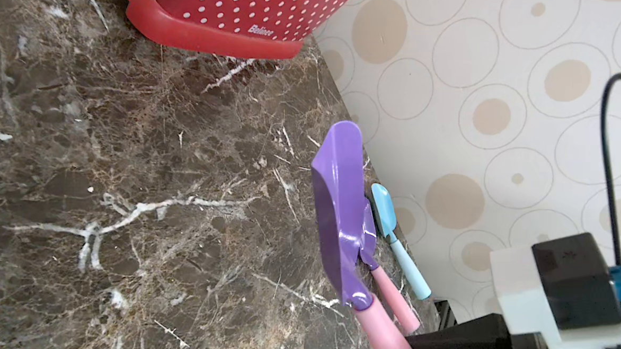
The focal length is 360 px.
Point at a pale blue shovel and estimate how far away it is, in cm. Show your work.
Location: (384, 216)
Edge pixels: (372, 185), (421, 299)
Span in the image = √((421 - 372)² + (299 - 185)²) = 124 px
Real span ≈ 20.1 cm
Distance = focal length × real span / span in the image = 360 × 20.1 / 124 = 58.4 cm
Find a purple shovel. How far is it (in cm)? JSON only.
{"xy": [339, 180], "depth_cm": 19.7}
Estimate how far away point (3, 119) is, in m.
0.231
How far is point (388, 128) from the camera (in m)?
0.718
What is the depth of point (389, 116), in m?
0.709
